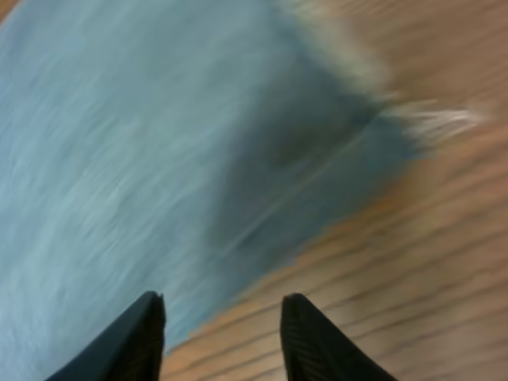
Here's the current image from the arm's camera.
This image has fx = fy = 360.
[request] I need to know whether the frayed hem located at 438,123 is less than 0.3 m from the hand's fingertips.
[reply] Yep
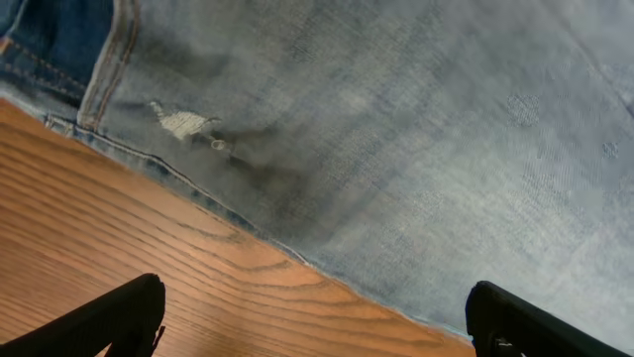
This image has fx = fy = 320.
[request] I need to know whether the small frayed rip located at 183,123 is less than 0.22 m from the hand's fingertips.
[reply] Yep
